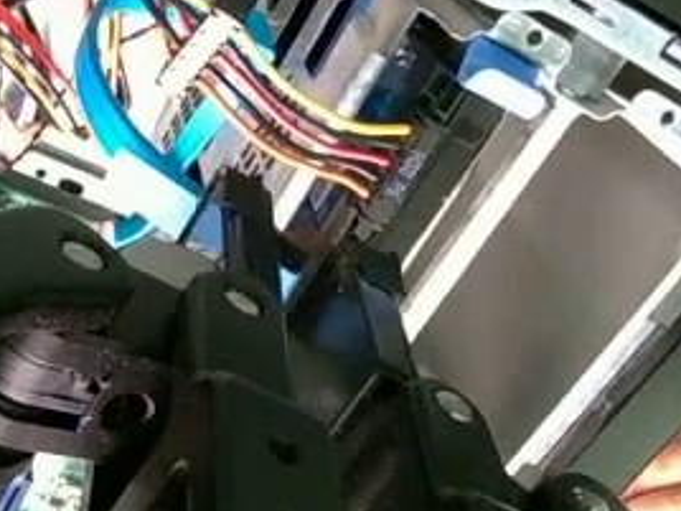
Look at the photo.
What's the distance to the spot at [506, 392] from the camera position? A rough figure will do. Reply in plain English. Relative to the camera, the spot at [506, 392] sits at a depth of 29 cm.
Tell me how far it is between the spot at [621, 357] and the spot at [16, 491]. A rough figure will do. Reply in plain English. As the crow flies, the spot at [621, 357] to the spot at [16, 491] is 28 cm.
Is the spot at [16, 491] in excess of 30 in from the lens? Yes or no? No.
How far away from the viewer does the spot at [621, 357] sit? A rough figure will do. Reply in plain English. The distance between the lens and the spot at [621, 357] is 24 cm.
